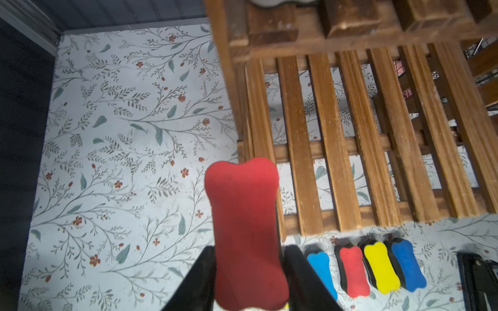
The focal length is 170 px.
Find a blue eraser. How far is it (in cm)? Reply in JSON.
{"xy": [414, 281], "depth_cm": 27.7}
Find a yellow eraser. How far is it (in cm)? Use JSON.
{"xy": [388, 282], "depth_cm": 27.8}
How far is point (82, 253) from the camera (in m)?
0.31
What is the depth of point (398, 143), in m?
0.19
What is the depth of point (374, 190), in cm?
18.3
